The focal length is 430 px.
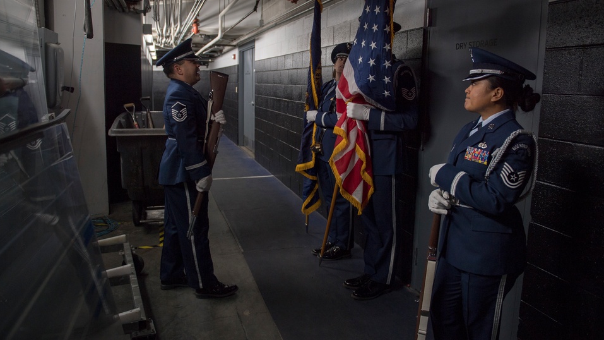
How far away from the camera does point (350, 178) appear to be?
9.30ft

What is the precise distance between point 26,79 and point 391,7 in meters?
2.04

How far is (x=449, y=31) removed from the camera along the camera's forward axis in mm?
2528

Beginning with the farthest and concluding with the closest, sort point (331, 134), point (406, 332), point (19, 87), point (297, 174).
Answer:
1. point (297, 174)
2. point (331, 134)
3. point (406, 332)
4. point (19, 87)

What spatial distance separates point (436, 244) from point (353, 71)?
1348mm

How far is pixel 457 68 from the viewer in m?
2.46

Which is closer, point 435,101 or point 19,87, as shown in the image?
point 19,87

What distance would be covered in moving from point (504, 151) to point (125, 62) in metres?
4.80

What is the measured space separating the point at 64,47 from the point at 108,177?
4.71 feet

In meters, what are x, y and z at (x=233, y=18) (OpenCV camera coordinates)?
(-1.14, -2.55, 7.22)

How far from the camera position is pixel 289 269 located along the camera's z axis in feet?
10.7

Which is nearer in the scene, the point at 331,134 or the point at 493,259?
the point at 493,259

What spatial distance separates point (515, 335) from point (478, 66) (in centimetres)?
132

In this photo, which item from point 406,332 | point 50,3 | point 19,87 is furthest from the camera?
point 50,3

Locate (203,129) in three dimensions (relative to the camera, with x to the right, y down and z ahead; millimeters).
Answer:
(-624, -258, 2731)

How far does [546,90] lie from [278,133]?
4548mm

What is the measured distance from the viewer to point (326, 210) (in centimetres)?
428

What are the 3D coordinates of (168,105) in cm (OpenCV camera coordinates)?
(-80, -39, 260)

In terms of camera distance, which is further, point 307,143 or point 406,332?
point 307,143

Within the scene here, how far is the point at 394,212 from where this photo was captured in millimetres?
2861

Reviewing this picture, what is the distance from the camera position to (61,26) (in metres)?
4.14

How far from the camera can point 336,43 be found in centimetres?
398

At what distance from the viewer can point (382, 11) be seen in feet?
8.62
